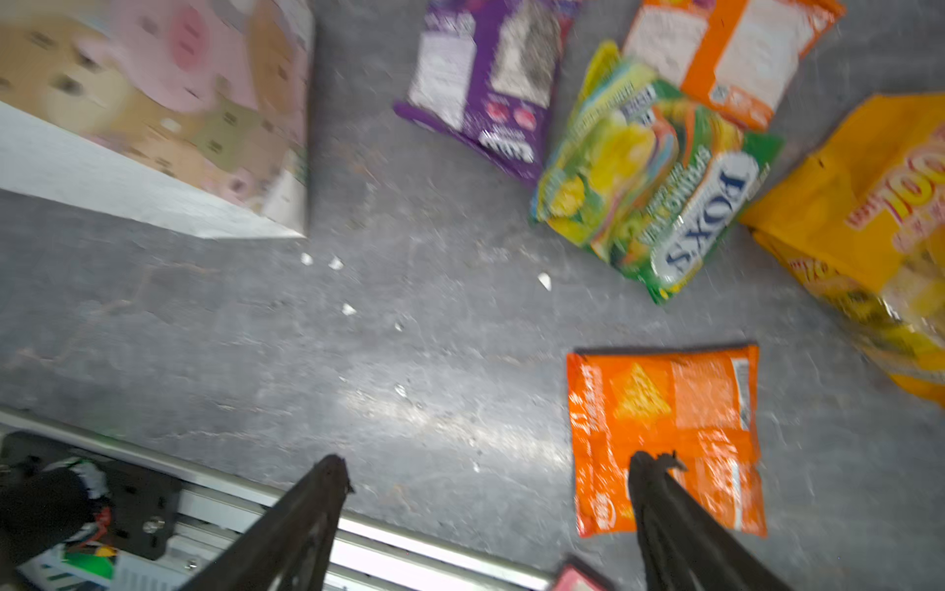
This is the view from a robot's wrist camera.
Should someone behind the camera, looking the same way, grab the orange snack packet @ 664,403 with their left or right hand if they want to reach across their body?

left

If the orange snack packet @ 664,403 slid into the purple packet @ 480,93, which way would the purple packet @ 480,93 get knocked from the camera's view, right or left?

left

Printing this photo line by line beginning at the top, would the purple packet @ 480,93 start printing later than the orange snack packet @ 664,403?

no

